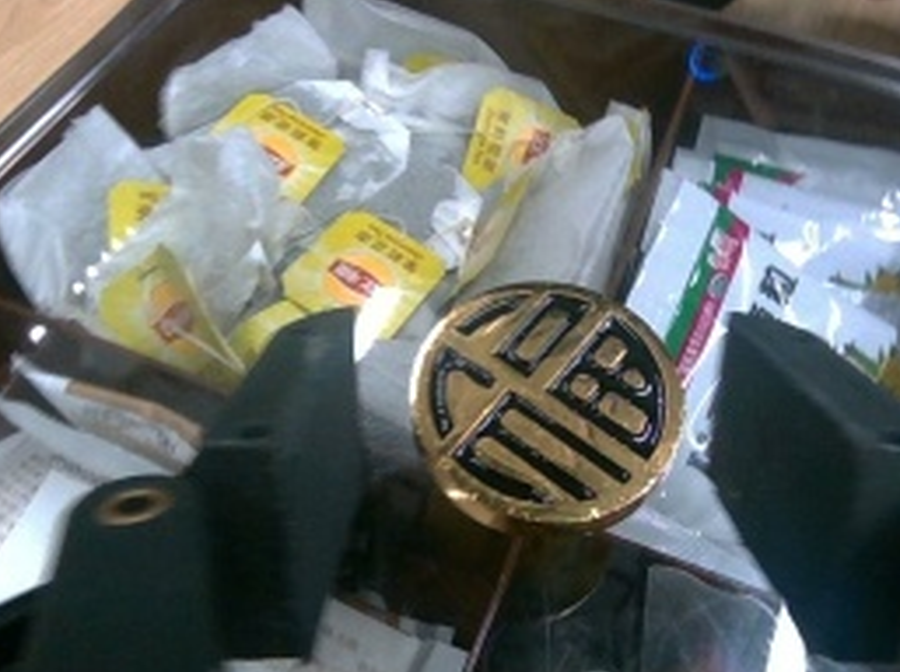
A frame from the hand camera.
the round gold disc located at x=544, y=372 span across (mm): 32
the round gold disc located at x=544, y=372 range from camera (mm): 94
